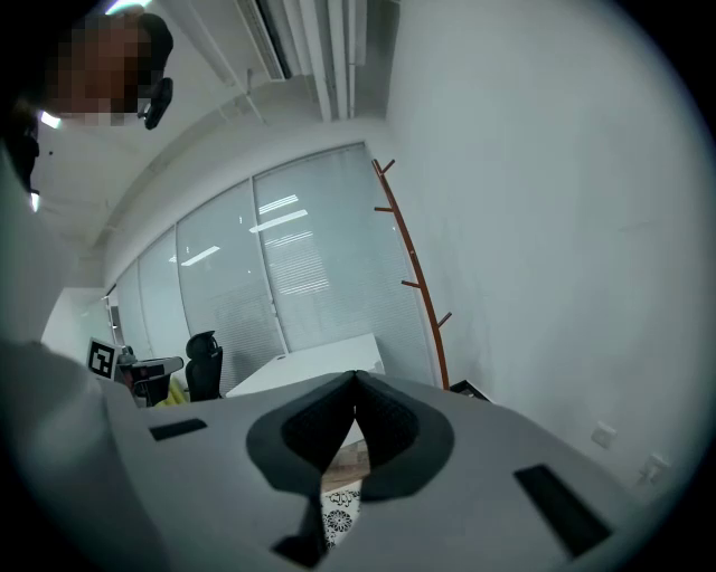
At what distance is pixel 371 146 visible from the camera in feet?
3.879

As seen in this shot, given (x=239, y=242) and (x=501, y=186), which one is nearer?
(x=501, y=186)

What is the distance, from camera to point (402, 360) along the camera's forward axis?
1193 mm

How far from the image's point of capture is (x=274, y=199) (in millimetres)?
1201

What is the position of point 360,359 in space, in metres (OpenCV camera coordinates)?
(0.012, 0.351, 0.785)

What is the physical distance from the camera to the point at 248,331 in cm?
120.4

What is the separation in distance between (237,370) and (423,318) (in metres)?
1.610

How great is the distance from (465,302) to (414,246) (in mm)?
531

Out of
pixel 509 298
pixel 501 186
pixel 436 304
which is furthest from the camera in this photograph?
pixel 436 304

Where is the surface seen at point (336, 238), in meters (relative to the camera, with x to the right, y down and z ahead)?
(-0.161, -0.353, 1.193)

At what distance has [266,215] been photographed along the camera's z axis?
1.202 m

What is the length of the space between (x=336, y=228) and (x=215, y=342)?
1.227 meters

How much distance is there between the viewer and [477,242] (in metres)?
0.770

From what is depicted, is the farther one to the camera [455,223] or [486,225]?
[455,223]

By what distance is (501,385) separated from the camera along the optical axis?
735mm

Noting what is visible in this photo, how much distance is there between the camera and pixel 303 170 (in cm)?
119.8

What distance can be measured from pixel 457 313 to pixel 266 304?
1432 mm
